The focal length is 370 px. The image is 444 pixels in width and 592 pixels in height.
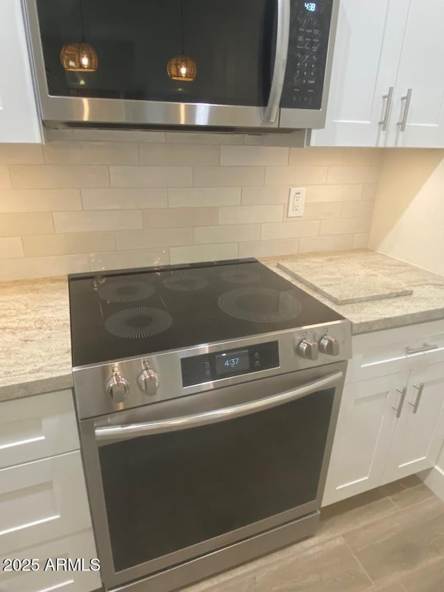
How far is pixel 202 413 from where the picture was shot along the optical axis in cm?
94

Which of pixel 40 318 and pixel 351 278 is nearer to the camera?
pixel 40 318

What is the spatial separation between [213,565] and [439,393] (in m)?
1.03

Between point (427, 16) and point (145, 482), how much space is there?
1580mm

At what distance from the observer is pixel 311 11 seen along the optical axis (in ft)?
3.15

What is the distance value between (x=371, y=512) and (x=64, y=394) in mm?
1392

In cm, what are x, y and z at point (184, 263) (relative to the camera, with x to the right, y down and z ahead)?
(-15, -13, 150)

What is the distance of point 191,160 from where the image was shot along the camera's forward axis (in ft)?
4.47

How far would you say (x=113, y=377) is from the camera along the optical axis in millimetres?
830

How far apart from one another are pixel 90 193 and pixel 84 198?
0.02m

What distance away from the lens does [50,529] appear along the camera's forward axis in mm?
975

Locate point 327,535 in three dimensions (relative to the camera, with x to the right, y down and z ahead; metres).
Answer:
(0.41, 0.94, 1.45)

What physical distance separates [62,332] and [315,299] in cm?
78

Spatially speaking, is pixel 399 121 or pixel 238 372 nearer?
pixel 238 372

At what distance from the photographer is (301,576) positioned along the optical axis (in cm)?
130

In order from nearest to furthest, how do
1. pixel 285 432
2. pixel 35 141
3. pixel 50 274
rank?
pixel 35 141 → pixel 285 432 → pixel 50 274

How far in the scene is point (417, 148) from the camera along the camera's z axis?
57.4 inches

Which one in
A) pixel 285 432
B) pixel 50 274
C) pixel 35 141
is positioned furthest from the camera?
pixel 50 274

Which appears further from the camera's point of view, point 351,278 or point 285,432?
point 351,278

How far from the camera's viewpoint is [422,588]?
1277mm

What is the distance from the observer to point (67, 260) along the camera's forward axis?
134cm

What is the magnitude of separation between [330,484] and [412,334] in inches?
25.0

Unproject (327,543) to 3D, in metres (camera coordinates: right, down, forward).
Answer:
(0.41, 0.96, 1.42)
